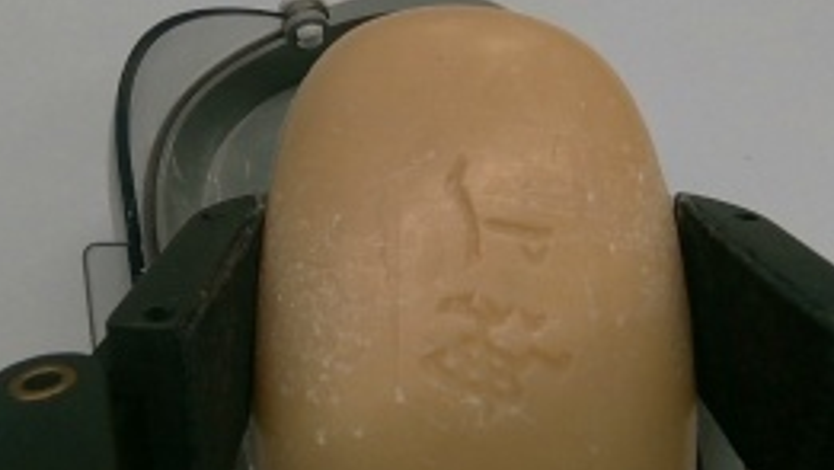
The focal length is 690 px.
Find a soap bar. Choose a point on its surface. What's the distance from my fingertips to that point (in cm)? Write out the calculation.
Where the fingertips would meet: pixel (459, 244), depth ≈ 11.2 cm
Soap bar: pixel (474, 442), depth ≈ 7.1 cm
Ahead = object depth - fingertip depth = 7.1 - 11.2 = -4.1 cm
Right of the fingertips ≈ -0.2 cm
Down from the fingertips ≈ 1.8 cm
Distance = sqrt(ahead^2 + right^2 + down^2) = sqrt((-4.1)^2 + (-0.2)^2 + 1.8^2) = 4.5 cm
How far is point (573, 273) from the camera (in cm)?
7.7
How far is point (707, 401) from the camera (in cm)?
8.5
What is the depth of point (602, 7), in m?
0.209
